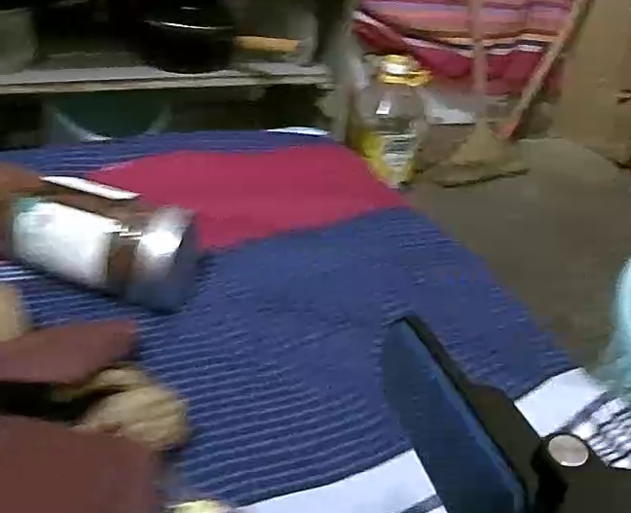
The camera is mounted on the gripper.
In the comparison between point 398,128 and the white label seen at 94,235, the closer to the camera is the white label seen at 94,235.
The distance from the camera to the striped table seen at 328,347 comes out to 12.7 inches.
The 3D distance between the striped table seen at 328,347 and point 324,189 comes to 5.9 inches.
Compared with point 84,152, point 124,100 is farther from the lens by 25.8 inches.
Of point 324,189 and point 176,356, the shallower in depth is point 176,356.
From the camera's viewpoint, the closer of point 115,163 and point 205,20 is point 115,163.
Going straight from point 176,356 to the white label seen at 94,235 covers 3.1 inches.
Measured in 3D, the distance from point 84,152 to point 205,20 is 24.2 inches.
